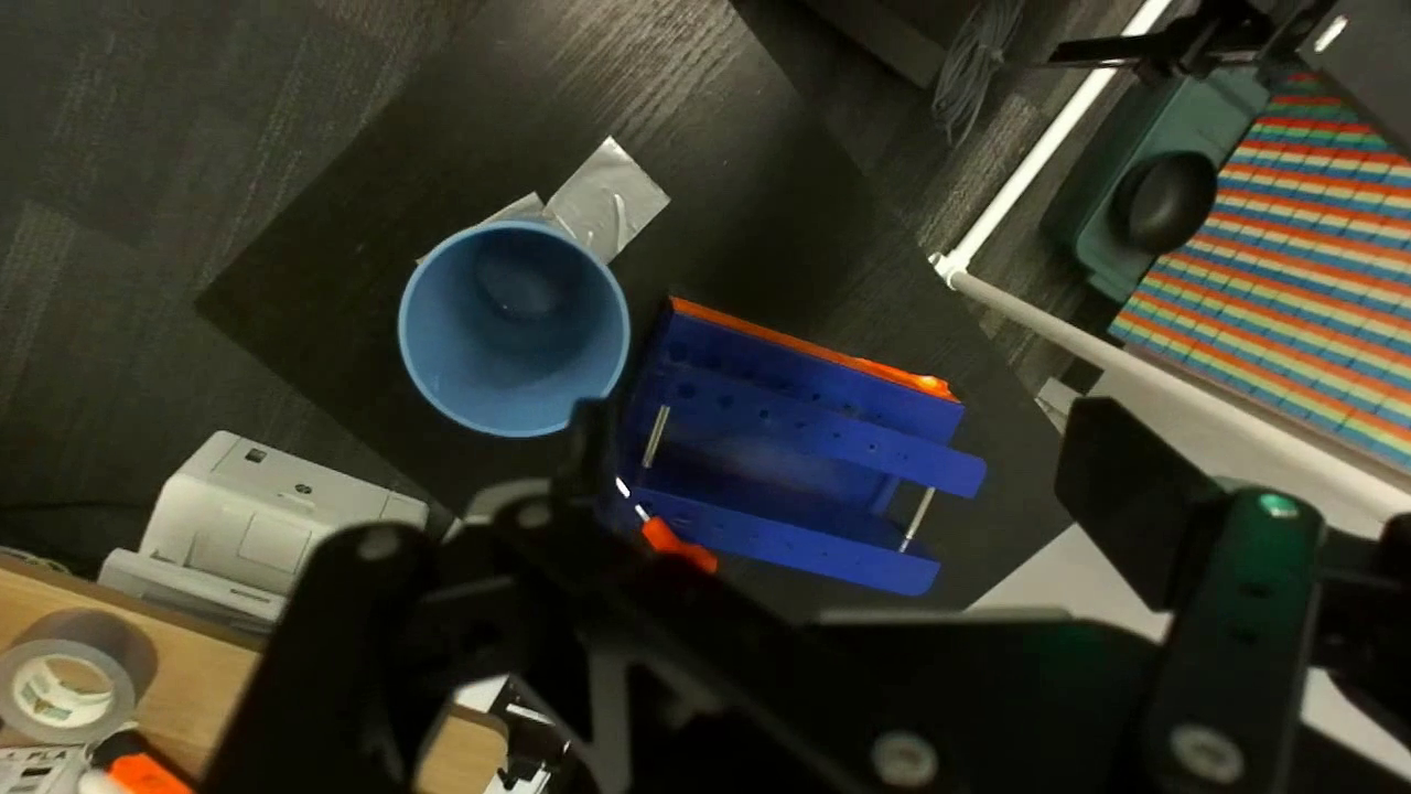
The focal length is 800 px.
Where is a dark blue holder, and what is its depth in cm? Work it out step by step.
Location: (796, 433)
Edge pixels: (766, 561), (833, 354)
Apparent span = √((833 - 766)² + (561 - 354)²) = 218 px
Real span ≈ 12.5 cm
Distance from the camera = focal length · real span / apparent span = 800 · 12.5 / 218 = 45.9 cm
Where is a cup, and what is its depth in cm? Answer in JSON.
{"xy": [512, 318], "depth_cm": 44.6}
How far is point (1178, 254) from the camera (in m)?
1.435
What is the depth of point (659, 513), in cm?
44.2
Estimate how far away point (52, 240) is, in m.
1.346
